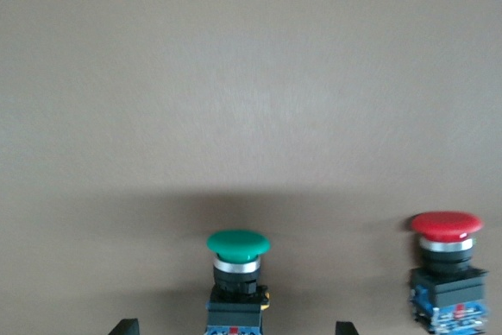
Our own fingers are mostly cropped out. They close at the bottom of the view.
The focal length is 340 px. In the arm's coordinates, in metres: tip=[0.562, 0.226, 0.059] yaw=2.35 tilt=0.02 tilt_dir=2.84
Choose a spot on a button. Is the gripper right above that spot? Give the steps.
Button: at (236, 294)
Going straight down, the gripper lands at: (242, 299)
Offset right in the picture: about -0.004 m
Offset up in the picture: about 0.002 m
Picture right, in the arm's axes = (cos(yaw), sin(yaw)) = (cos(2.35), sin(2.35)) = (-0.703, 0.711)
Picture up, in the arm's axes = (-sin(yaw), cos(yaw)) = (-0.711, -0.703)
Move = offset right * picture right + offset up * picture up = -0.004 * (-0.703, 0.711) + 0.002 * (-0.711, -0.703) = (0.001, -0.004) m
Target = tip + move = (0.562, 0.226) + (0.001, -0.004) = (0.563, 0.222) m
Distance to move = sqrt(0.001^2 + (-0.004)^2) = 0.004 m
Lined up (within 0.02 m)? 0.004 < 0.02, so yes
